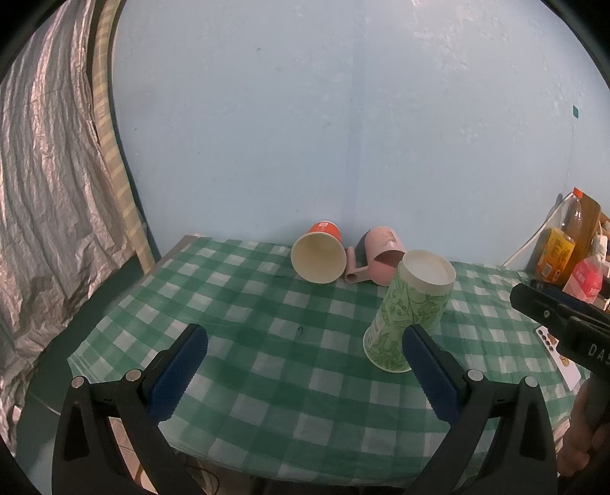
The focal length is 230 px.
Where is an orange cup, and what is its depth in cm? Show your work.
Location: (318, 258)
Edges: (310, 228), (325, 283)
Size in pixels = √((325 - 310)² + (283 - 228)²) = 57 px
Real size ≈ 9.5 cm
Distance = focal length · real size / size in pixels = 230 · 9.5 / 57 = 38.3 cm
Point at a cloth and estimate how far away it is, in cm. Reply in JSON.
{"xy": [286, 397], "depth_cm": 22.5}
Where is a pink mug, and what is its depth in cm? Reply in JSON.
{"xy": [384, 249], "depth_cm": 35.7}
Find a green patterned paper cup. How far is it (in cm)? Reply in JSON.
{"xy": [418, 294], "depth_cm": 19.6}
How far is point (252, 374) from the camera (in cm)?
24.7
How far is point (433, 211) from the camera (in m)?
0.41
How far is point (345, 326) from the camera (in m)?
0.32
